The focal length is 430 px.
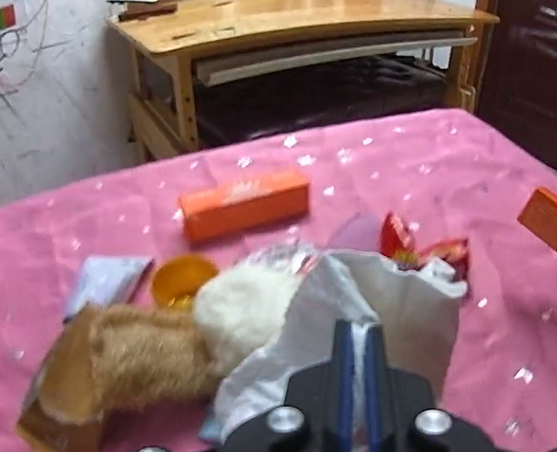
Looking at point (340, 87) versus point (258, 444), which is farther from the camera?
point (340, 87)

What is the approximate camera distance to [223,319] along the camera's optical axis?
0.178 metres

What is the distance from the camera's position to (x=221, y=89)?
125.2cm

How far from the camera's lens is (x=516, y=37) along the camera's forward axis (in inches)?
63.89

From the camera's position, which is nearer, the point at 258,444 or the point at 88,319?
the point at 258,444

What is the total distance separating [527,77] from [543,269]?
1.856m

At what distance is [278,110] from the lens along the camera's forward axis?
1130mm

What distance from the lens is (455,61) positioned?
1.324m

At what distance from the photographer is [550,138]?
166.8 cm

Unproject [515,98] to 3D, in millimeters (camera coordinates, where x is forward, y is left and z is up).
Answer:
(1765, -1121, 638)

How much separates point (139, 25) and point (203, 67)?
0.929 feet

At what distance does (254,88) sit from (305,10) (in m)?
0.298

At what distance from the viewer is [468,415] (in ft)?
0.579

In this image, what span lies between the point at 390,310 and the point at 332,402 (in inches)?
2.04

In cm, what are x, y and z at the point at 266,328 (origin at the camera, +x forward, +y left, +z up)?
(17.0, 0.6, -4.1)

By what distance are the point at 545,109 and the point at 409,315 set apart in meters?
1.997

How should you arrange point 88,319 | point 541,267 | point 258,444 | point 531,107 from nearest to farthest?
point 258,444, point 88,319, point 541,267, point 531,107

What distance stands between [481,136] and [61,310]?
1.365ft

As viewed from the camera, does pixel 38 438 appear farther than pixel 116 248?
No

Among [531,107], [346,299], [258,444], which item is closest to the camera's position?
[258,444]

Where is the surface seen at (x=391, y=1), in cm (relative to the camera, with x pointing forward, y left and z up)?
(126.7, -35.4, 77.1)

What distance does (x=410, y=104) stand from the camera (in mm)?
1299

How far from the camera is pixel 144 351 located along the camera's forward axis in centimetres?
17.5
